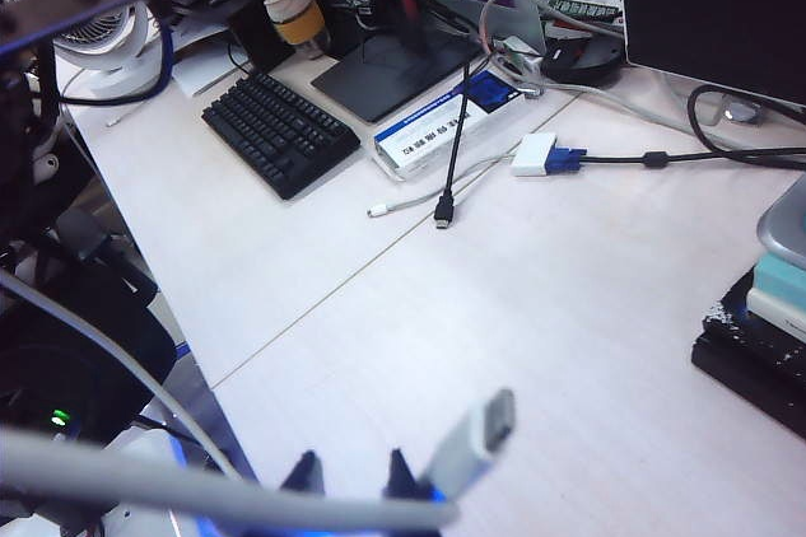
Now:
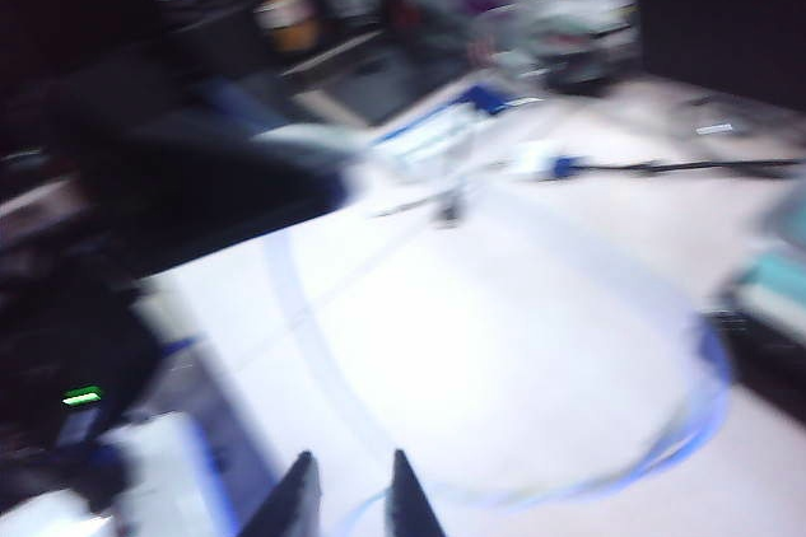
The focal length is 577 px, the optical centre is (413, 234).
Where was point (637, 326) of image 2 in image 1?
[636, 332]
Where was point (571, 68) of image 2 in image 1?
[574, 54]
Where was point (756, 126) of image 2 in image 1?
[767, 114]
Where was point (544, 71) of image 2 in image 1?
[544, 60]
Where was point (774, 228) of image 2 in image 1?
[778, 230]
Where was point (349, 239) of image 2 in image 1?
[343, 242]
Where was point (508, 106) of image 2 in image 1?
[508, 97]
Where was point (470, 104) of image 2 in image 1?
[469, 97]
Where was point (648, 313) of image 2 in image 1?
[648, 318]
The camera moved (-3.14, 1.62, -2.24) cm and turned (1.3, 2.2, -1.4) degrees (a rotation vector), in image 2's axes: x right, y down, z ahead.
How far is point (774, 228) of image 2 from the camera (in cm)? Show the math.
Same point in image 1: (778, 230)
Lens distortion: small
Corrected for the turn = (778, 230) rotated by (-1.3, -2.2, 1.4) degrees = (748, 251)
Disparity in x = 748 - 774 = -26 px
Pixels from centre = 748 - 413 = 335 px
Depth = (focal length · move right - pixels from centre · move ahead) / disparity = (577 · (-3.14) - 335 · (-2.24)) / (-26) = (-1811.78 - (-750.4)) / (-26) = -1061.38 / (-26) = 40.8 cm
